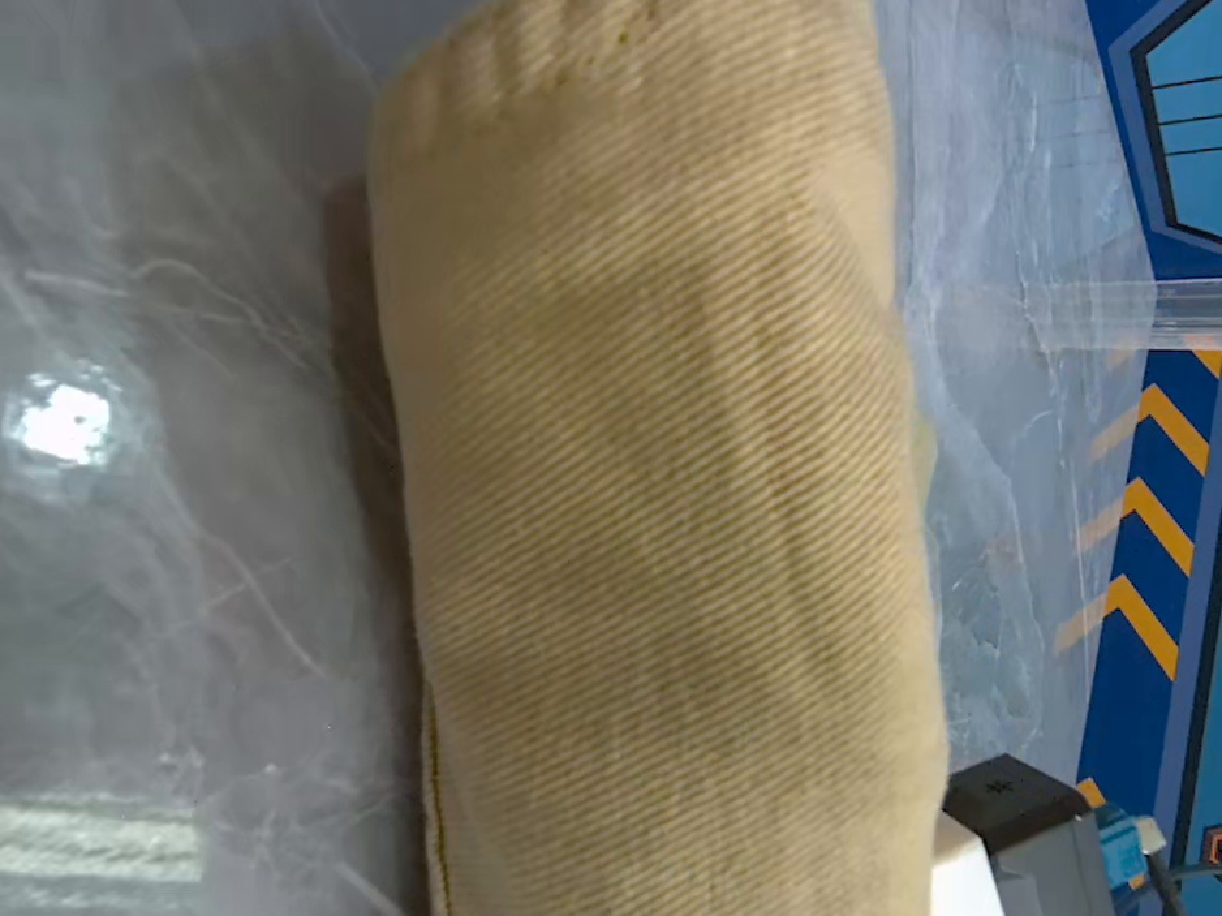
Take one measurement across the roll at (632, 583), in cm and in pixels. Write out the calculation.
True size ≈ 7.4 cm
Edge pixels: (412, 595), (928, 569)
Size in the image = √((928 - 412)² + (595 - 569)²) = 517 px
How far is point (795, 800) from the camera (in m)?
0.118
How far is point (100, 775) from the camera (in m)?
0.125
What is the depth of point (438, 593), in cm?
12.9
